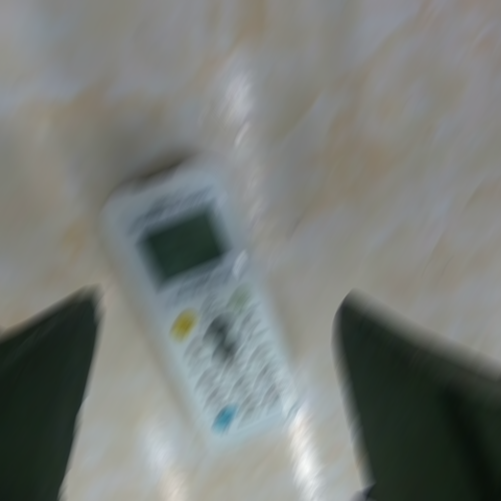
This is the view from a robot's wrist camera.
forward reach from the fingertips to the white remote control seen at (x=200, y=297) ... 2.3 cm
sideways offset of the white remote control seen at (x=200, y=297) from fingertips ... Left by 0.5 cm
